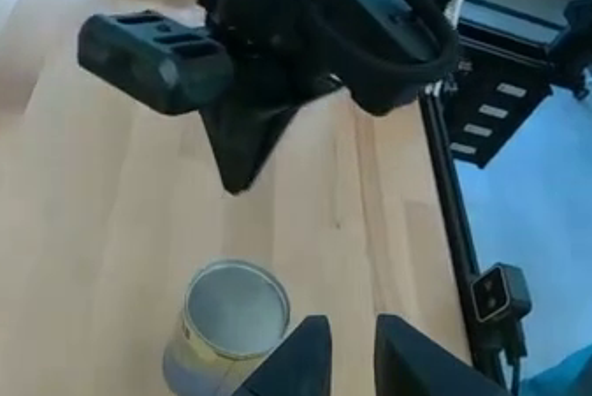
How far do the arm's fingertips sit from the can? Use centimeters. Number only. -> 26
